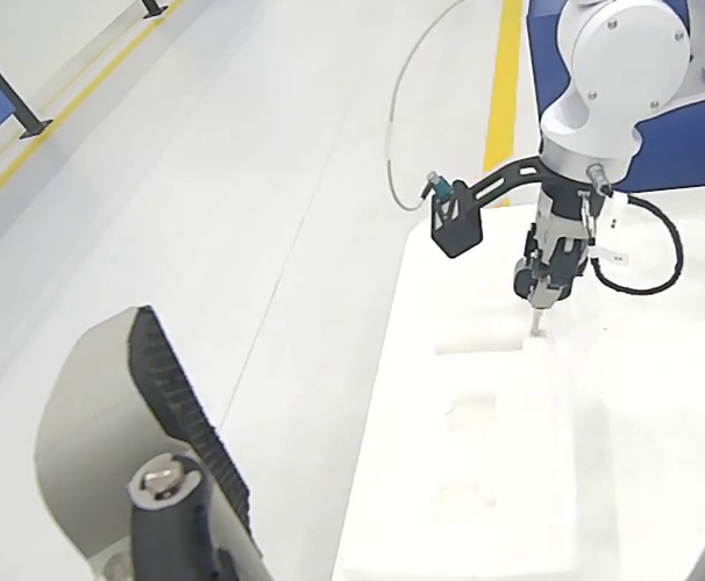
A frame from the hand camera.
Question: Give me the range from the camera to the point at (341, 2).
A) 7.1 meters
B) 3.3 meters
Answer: B)

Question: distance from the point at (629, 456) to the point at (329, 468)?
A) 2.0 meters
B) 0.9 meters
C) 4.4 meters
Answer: B)

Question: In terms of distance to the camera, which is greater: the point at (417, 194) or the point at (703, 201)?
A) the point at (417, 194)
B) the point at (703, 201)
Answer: A)

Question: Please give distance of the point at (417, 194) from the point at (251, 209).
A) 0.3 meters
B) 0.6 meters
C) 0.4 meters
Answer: B)

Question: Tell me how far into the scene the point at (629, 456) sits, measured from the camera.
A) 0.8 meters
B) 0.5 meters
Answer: B)

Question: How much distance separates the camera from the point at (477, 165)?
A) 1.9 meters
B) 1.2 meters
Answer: A)

